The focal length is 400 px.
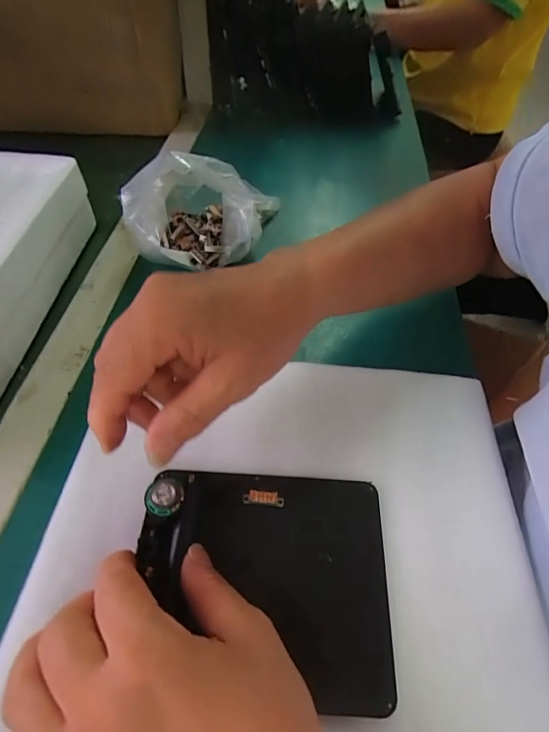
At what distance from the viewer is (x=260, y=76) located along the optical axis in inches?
22.56

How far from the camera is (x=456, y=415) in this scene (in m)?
0.281

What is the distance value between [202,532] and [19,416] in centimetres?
16.1

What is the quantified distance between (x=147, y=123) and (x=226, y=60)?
0.139 metres

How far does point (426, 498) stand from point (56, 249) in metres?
0.361

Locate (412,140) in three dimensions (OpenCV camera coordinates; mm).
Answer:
(220, -357, 654)

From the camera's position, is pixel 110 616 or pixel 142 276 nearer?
pixel 110 616

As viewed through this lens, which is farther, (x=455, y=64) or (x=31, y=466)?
(x=455, y=64)

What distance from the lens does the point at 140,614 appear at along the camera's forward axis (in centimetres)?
14.6

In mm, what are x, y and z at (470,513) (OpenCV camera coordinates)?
(121, 91, 240)

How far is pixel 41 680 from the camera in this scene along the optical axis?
0.145m

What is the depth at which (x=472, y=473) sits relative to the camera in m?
0.255

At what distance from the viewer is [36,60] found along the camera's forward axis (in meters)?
0.487

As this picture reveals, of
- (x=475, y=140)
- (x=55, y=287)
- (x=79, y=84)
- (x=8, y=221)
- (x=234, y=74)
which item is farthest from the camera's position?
(x=475, y=140)

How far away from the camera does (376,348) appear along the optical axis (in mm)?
532

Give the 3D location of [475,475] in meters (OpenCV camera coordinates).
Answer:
(0.131, 0.072, 0.254)

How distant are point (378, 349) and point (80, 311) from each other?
1.178 ft

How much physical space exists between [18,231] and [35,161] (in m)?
0.070

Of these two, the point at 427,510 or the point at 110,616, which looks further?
the point at 427,510

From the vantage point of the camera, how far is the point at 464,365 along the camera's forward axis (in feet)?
1.763

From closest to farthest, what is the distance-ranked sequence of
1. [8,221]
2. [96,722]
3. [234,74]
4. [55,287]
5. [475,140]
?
1. [96,722]
2. [55,287]
3. [8,221]
4. [234,74]
5. [475,140]

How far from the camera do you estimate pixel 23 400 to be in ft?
0.940

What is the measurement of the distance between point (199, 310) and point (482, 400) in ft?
0.717
